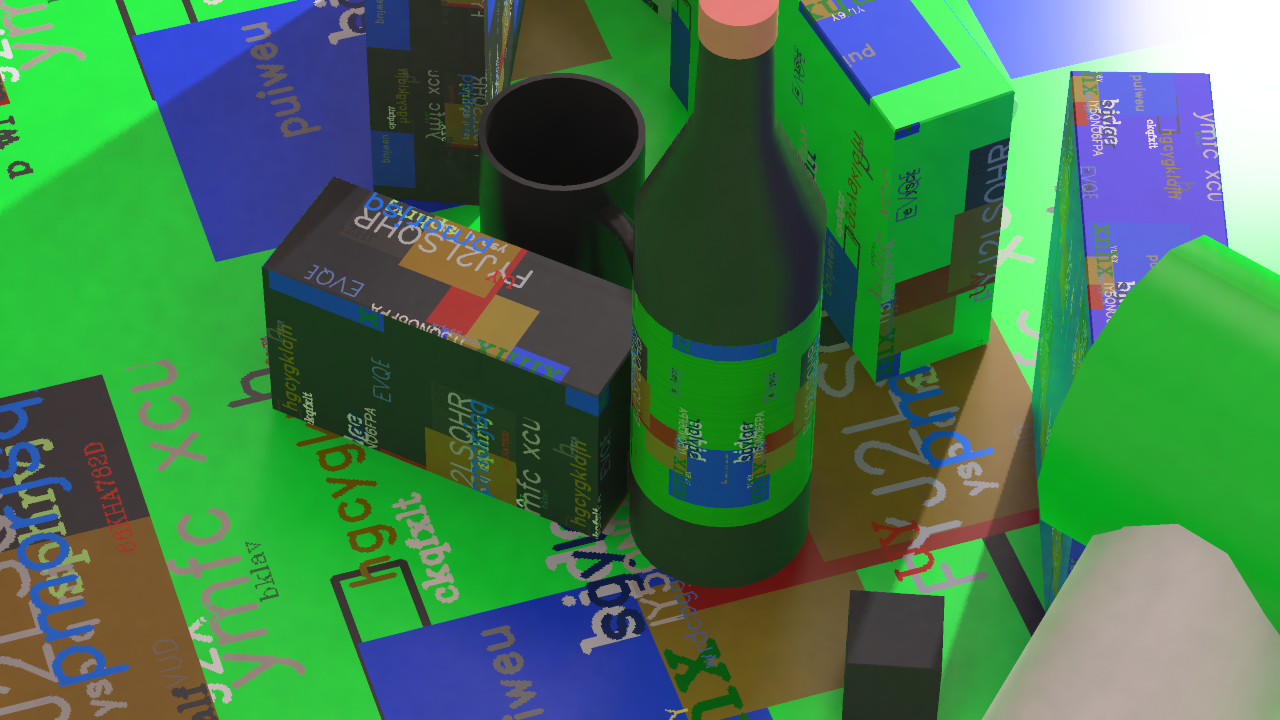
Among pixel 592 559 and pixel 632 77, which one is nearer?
pixel 592 559

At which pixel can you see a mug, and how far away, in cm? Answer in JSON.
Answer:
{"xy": [563, 152], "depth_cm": 190.5}

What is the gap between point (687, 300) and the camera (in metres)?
1.69

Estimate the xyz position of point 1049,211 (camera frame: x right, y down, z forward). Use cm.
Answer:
(18.6, -6.7, 196.2)

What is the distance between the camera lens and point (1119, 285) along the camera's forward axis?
1.66 m

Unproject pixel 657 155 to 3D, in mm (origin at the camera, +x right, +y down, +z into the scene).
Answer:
(8, -94, 1983)

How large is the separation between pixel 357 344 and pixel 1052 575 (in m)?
0.30

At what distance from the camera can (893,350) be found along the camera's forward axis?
1.88 m

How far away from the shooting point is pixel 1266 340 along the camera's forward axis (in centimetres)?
111.4

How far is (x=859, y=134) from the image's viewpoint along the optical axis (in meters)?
1.81

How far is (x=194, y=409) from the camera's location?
6.153 feet

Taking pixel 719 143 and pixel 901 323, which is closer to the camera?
pixel 719 143

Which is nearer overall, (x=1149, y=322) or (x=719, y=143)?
(x=1149, y=322)

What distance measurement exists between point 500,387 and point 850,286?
0.591 feet

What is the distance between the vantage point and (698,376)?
171.6cm

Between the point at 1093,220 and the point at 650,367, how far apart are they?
0.19 metres

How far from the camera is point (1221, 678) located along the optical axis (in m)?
1.11

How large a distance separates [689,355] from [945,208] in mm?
171
